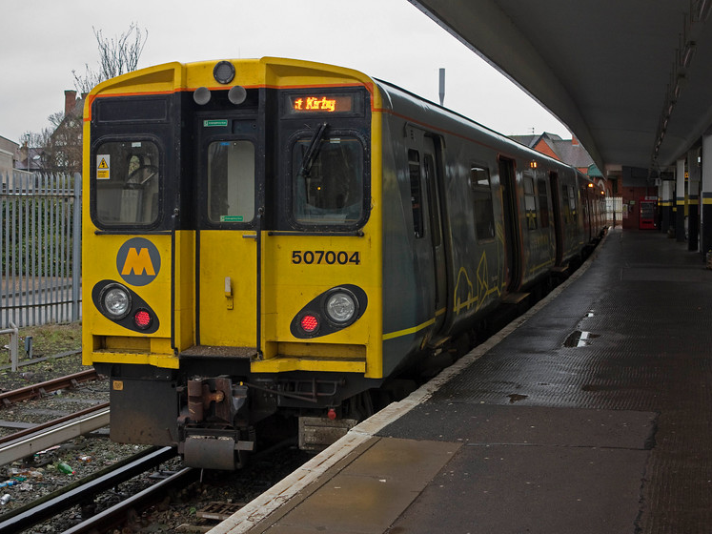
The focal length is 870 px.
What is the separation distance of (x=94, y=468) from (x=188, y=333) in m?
2.20

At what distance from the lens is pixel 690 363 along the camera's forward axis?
944cm

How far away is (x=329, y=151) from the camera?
263 inches

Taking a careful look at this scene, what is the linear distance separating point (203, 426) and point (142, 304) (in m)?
1.06

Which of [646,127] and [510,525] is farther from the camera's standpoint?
[646,127]

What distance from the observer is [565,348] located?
10.6m

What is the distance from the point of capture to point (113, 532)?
6446 millimetres

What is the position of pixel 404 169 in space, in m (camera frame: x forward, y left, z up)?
(7.14, -0.40, 0.80)

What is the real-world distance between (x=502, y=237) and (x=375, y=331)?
5209 millimetres

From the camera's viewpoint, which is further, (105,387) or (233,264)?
(105,387)

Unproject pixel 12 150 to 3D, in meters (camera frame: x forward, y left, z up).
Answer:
(49.83, 19.59, 6.67)

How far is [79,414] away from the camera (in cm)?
941

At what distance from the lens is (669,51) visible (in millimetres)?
17415

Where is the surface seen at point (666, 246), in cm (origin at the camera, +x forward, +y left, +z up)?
(3693, -1311, 87)

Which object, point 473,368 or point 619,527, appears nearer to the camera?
point 619,527

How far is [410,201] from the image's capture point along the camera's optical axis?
727 cm

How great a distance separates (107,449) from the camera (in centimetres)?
876

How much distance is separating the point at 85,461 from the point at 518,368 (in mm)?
4436

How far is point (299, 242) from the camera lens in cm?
667

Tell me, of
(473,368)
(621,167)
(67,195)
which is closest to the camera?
(473,368)

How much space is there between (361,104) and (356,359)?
192 centimetres

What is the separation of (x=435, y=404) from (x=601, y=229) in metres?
32.1

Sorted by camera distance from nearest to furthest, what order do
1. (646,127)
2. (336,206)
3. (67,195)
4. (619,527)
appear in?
(619,527) → (336,206) → (67,195) → (646,127)
